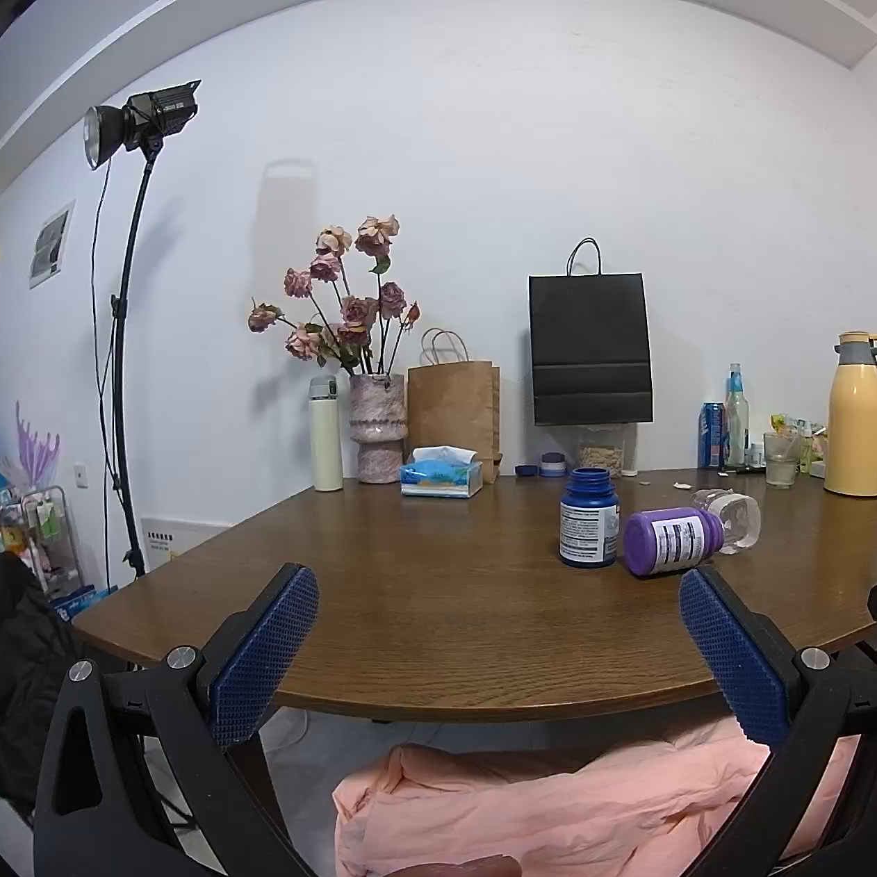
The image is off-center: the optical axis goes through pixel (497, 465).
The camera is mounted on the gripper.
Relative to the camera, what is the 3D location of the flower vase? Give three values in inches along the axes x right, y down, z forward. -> (-10.0, -2.3, 35.1)
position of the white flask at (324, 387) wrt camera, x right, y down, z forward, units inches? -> (-13.8, -4.4, 32.0)
